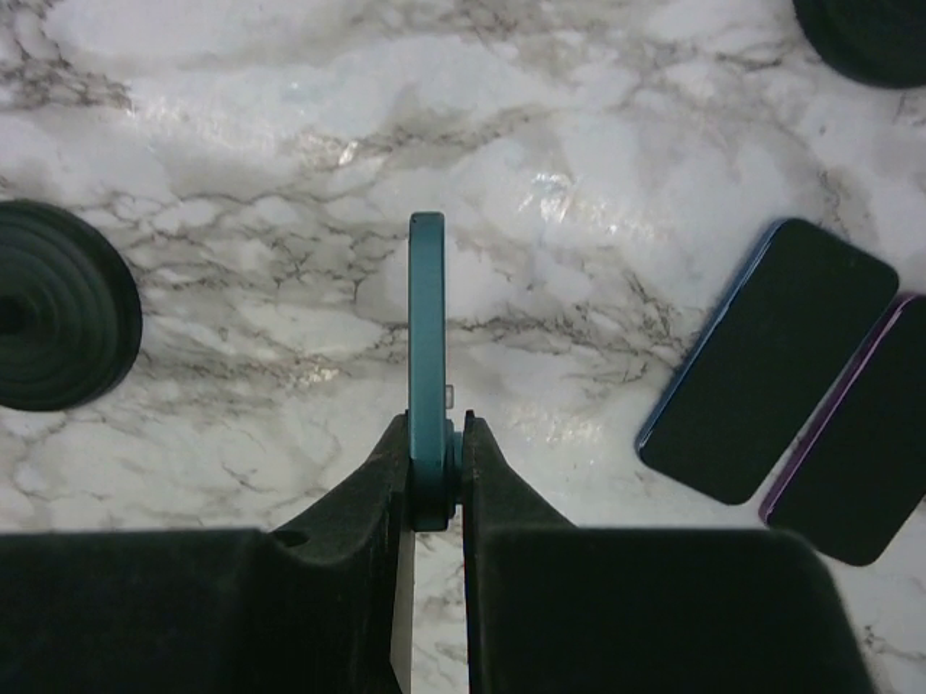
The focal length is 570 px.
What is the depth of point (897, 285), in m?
0.28
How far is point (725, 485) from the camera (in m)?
0.31
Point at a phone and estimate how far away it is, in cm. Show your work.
Location: (805, 300)
Edges: (683, 483), (844, 242)
Apparent size = √((844 - 683)² + (483 - 242)²) = 290 px
Actual size ≈ 14.6 cm
Depth = focal length · actual size / apparent size = 570 · 14.6 / 290 = 28.7 cm
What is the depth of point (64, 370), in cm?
29.6
